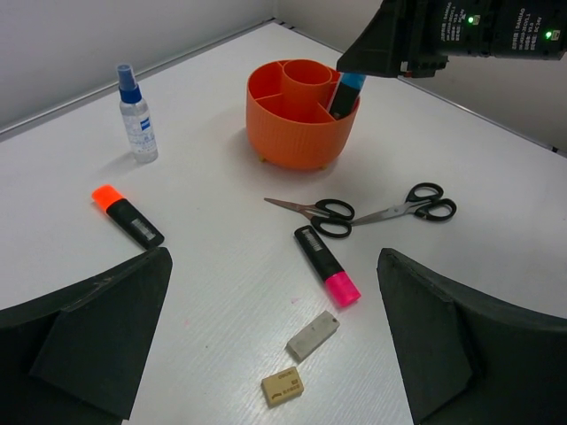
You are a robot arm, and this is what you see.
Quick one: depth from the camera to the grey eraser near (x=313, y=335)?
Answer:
approx. 334 millimetres
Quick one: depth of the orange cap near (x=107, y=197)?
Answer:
approx. 398 millimetres
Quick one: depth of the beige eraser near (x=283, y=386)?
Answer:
approx. 301 millimetres
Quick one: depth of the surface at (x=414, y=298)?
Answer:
approx. 108 millimetres
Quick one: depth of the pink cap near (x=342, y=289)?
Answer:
approx. 363 millimetres
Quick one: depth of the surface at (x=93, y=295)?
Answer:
approx. 93 millimetres
